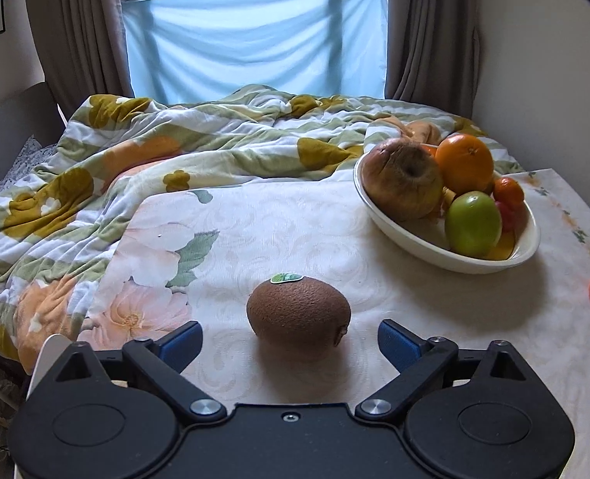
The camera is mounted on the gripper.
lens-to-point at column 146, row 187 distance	59.5 cm.
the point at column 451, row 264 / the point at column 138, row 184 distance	65.1 cm.
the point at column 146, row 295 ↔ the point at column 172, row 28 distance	144.4 cm.
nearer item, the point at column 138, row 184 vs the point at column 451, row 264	The point at column 451, row 264.
